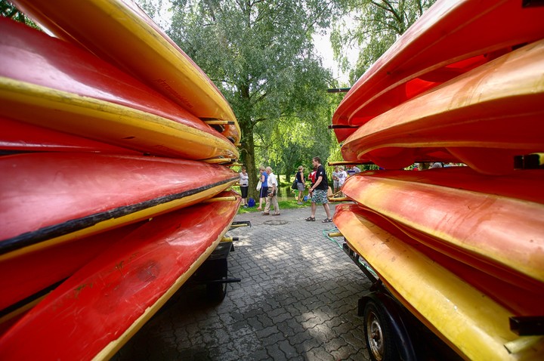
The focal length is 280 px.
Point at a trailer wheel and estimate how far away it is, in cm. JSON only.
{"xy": [217, 276], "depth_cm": 375.6}
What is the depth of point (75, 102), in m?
2.198
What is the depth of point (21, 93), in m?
2.060
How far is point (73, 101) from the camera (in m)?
2.190
